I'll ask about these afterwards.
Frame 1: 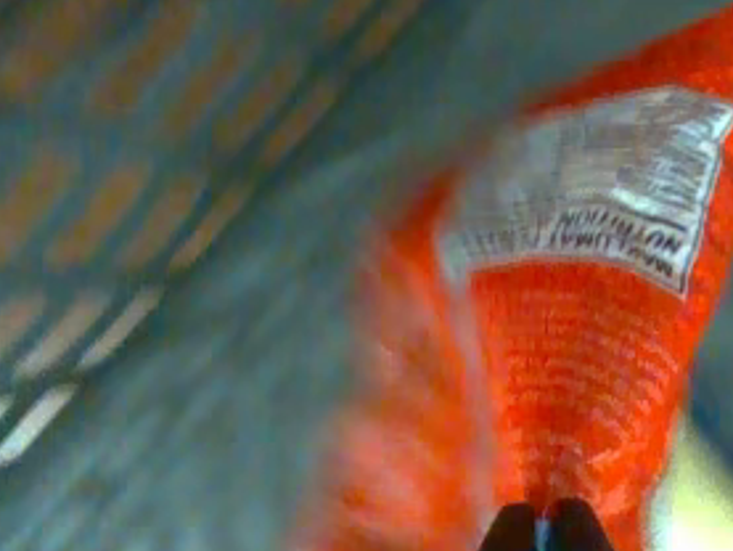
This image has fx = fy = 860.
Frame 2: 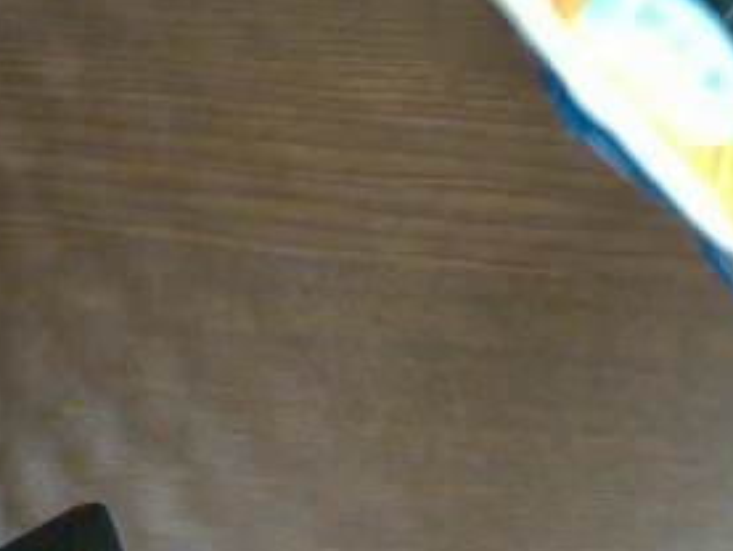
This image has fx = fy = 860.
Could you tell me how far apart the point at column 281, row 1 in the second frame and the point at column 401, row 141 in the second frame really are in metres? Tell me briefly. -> ~0.056 m
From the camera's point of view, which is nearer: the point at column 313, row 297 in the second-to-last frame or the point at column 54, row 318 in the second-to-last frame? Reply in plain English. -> The point at column 54, row 318 in the second-to-last frame, by the look of it.
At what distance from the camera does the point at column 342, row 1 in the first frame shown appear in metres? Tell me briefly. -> Approximately 0.204 m.
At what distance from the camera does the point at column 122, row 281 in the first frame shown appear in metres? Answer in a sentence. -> That's 0.223 m.
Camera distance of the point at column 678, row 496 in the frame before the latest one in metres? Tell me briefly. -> About 0.216 m from the camera.
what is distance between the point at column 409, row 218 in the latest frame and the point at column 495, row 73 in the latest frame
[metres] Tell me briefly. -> roughly 0.052 m
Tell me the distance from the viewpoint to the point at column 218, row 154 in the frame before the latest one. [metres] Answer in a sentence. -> I'd say 0.213 m.
